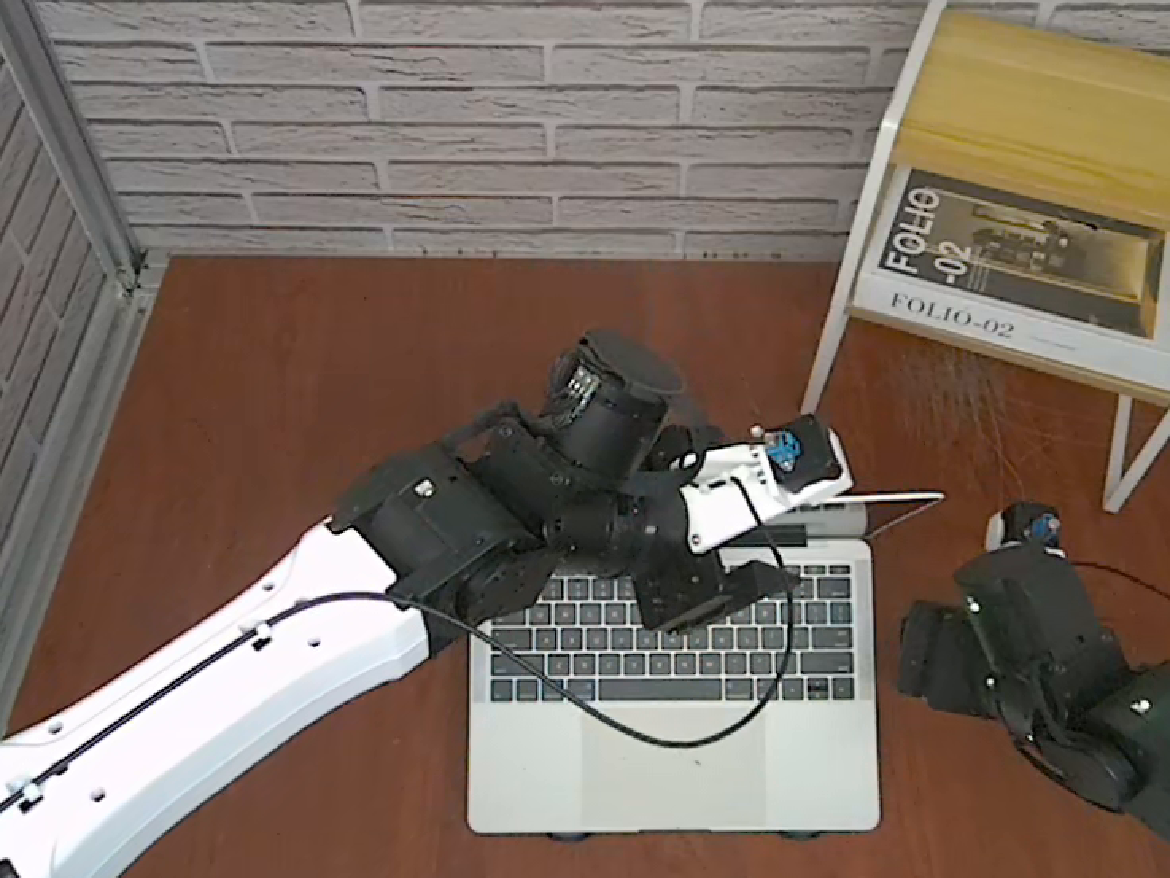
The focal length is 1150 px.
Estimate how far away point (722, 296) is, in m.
1.204
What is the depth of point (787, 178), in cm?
117.6
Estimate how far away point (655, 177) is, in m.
1.184
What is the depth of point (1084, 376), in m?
0.932
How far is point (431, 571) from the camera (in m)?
0.488
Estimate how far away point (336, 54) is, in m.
1.069
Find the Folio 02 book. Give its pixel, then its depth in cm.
(962, 253), 96.2 cm
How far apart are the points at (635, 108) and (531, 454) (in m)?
0.651
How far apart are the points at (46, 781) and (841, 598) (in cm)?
59.2
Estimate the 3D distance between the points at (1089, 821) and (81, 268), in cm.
107.1
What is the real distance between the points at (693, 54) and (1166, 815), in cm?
74.3
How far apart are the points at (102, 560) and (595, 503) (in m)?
0.630
